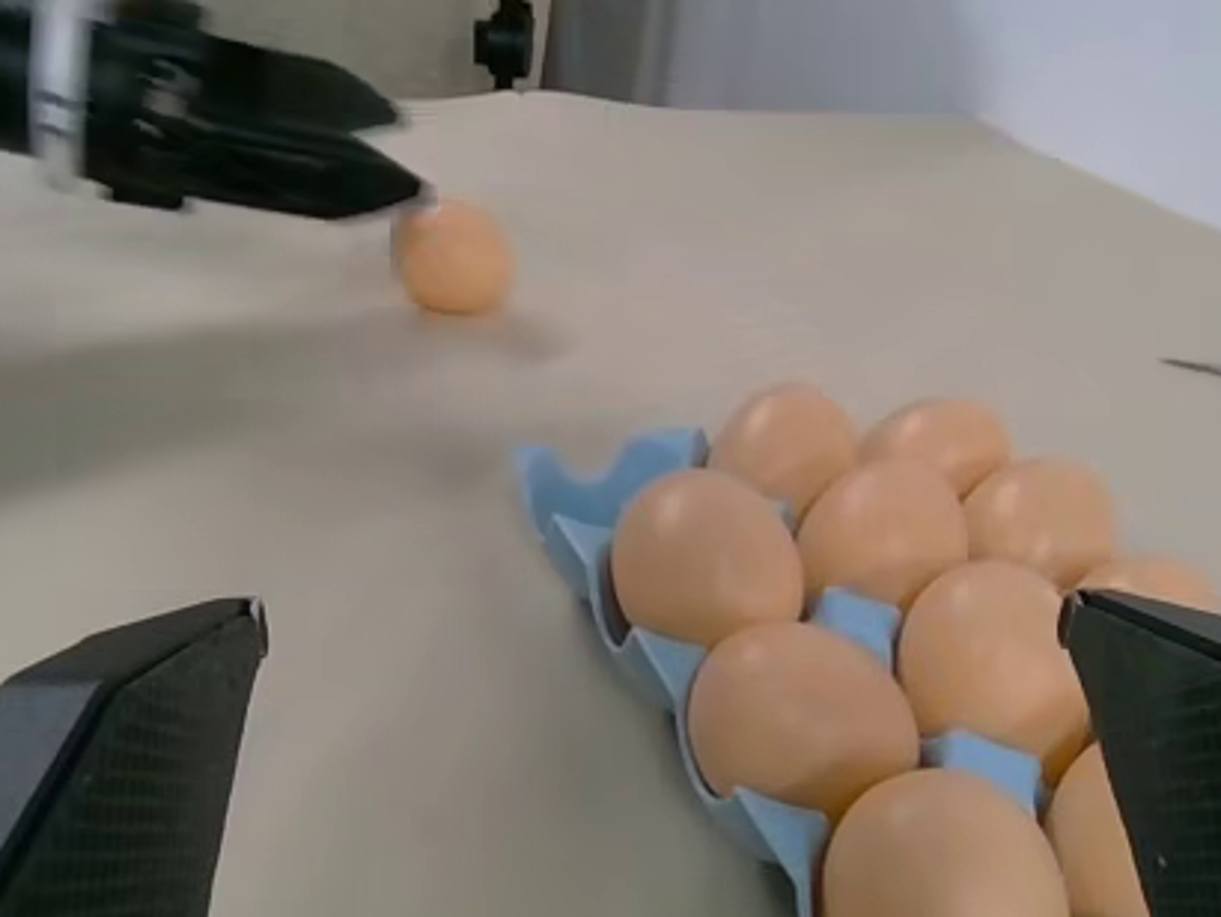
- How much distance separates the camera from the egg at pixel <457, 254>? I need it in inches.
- Looking through the camera, the egg at pixel <457, 254> is about 16.7 in away.
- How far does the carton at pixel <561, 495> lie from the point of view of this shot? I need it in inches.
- In camera coordinates, the carton at pixel <561, 495> has a depth of 11.9 in.
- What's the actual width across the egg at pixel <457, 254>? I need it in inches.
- The egg at pixel <457, 254> measures 1.7 in across.
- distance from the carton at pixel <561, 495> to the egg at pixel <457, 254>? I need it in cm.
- The distance of the carton at pixel <561, 495> from the egg at pixel <457, 254> is about 15.9 cm.
